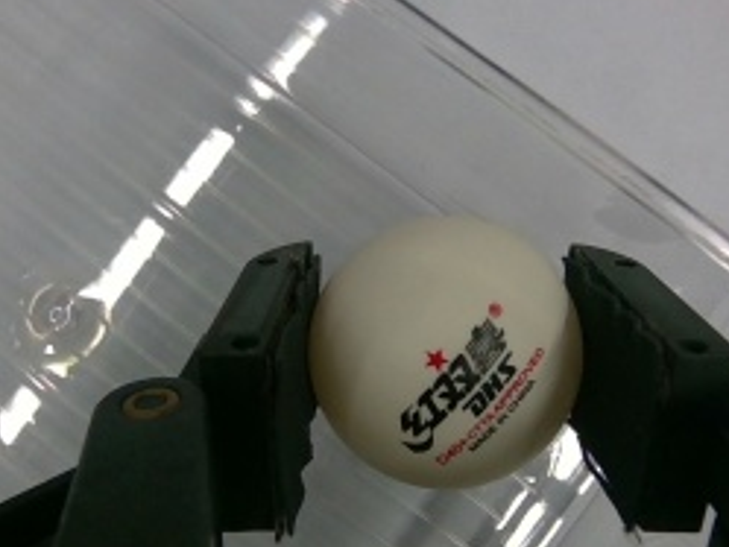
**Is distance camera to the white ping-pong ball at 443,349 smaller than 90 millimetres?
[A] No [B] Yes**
B

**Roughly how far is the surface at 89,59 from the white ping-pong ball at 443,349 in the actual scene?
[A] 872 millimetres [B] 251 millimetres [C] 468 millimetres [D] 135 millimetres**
D

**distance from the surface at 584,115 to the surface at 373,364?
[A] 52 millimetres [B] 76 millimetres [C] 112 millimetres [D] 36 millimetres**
C

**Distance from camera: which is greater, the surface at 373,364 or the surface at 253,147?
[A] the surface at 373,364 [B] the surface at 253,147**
B

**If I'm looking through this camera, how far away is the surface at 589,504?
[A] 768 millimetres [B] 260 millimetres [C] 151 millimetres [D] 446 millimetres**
C

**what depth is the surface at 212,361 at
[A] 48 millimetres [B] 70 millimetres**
B

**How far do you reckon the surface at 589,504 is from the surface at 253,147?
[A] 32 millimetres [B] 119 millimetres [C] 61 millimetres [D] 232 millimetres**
B

